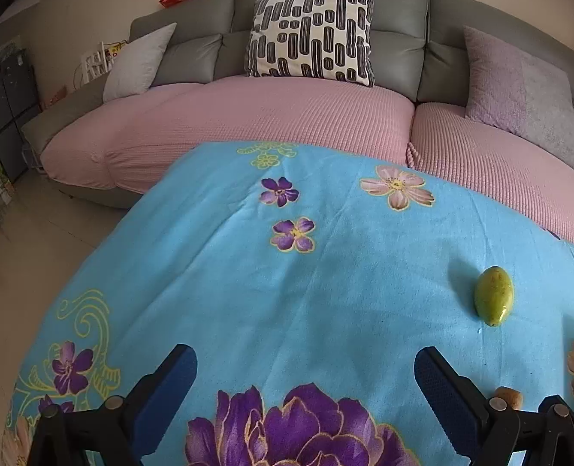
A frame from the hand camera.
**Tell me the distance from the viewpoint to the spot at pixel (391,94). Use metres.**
0.642

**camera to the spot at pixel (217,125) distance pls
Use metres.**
0.468

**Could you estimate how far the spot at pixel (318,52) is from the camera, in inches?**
23.3

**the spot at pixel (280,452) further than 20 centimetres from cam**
no

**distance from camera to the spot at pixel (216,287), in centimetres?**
19.4

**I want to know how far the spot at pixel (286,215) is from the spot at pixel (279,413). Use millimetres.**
169

